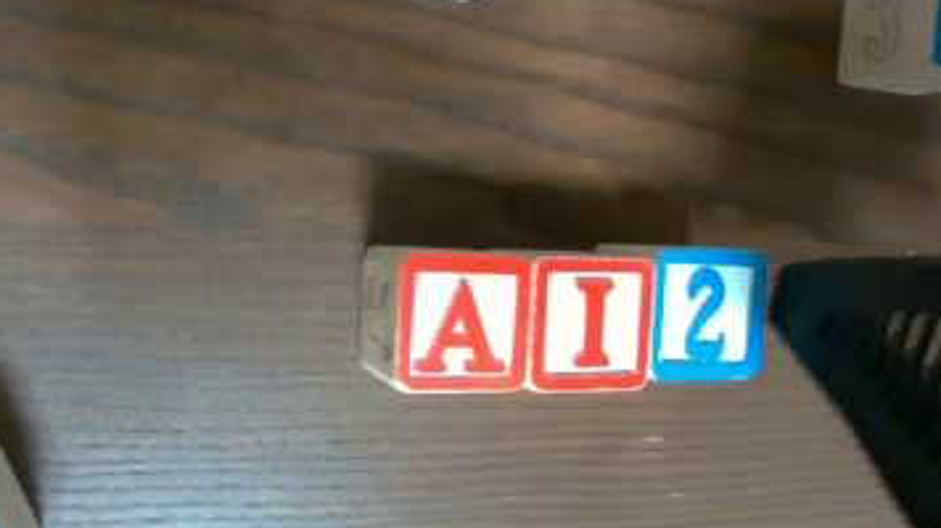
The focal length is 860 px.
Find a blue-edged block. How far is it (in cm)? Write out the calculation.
Position in the image: (712, 281)
Edges: (711, 249), (711, 381)
Span in the image = 381 - 249 = 132 px
Actual span ≈ 3.0 cm
Distance = focal length × actual span / span in the image = 860 × 3.0 / 132 = 19.5 cm
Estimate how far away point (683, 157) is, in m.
0.224
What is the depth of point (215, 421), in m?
0.197
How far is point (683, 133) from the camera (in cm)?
22.3
